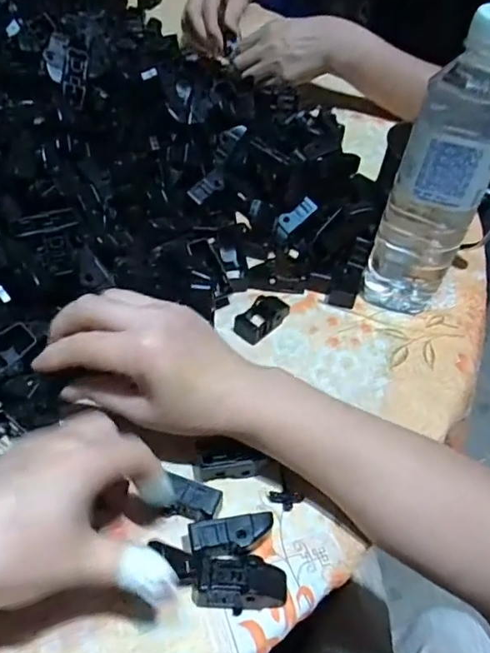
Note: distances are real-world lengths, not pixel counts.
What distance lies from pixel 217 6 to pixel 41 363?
1.957 ft

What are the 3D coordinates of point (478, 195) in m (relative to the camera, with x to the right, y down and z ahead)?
(0.160, -0.089, 0.377)

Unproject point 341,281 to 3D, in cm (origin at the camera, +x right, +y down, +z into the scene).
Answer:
(8.0, -3.6, 45.6)

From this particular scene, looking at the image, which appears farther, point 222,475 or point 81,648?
point 222,475

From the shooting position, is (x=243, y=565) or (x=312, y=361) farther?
(x=312, y=361)

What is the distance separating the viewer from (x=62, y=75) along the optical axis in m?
0.491

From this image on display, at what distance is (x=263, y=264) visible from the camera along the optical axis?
46.8 cm

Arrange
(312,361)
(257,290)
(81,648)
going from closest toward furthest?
(81,648) < (312,361) < (257,290)

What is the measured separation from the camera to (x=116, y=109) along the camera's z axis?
0.490m

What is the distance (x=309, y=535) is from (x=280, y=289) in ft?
0.703

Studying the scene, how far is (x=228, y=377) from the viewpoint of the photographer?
0.307 m

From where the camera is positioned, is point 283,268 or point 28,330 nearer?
point 28,330

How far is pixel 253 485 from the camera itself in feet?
1.101

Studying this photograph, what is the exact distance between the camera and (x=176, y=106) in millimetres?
520

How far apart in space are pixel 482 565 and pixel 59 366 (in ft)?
0.859

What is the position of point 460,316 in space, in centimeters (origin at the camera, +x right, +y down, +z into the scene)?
(18.5, -0.8, 46.4)

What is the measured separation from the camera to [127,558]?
9.09 inches

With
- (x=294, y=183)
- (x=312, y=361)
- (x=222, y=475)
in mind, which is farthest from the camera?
(x=294, y=183)

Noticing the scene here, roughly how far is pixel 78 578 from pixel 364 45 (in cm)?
62.8

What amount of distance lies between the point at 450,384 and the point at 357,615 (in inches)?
11.22

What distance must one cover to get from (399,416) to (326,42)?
1.550ft

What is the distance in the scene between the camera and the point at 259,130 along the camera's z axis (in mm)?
537

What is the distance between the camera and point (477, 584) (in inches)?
11.40
